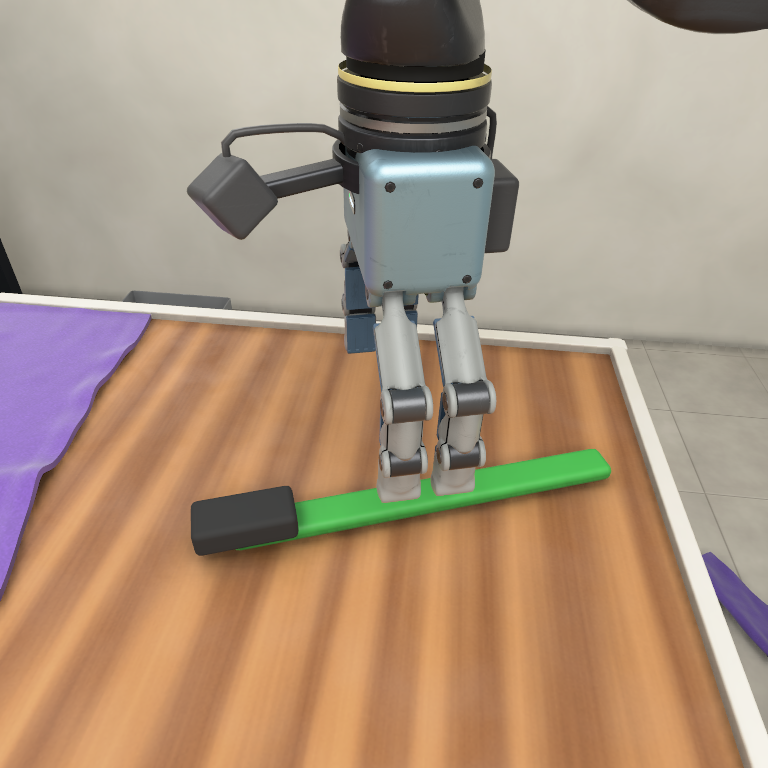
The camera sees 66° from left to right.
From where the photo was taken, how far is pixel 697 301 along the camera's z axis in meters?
1.80

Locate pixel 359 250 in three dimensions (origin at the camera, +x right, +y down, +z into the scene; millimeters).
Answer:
(-11, -60, 265)

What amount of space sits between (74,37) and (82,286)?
0.77 meters

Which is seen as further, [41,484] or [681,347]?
[681,347]

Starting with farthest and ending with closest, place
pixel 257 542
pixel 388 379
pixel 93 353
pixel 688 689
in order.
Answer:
1. pixel 93 353
2. pixel 257 542
3. pixel 688 689
4. pixel 388 379

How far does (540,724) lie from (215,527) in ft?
0.66

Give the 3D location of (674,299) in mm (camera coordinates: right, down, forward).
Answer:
(882, -257, 1805)

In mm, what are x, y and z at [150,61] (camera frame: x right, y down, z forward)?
(-611, -844, 1556)

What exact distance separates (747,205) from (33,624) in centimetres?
185.0

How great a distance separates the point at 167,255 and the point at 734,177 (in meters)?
1.66

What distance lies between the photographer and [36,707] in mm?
291

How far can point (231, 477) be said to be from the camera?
0.41 meters

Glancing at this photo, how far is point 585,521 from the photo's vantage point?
38.8 centimetres

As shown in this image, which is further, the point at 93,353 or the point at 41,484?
the point at 93,353

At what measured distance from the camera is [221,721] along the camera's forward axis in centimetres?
28.8

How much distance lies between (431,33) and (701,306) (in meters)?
1.87

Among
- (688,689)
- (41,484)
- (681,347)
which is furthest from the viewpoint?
(681,347)

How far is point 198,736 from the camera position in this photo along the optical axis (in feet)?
0.93

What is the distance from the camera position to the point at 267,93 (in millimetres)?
1573

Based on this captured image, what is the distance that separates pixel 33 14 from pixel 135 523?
67.12 inches

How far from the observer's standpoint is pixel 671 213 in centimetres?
164.8

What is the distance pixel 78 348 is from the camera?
52.3 cm

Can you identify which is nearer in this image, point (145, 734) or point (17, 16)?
point (145, 734)
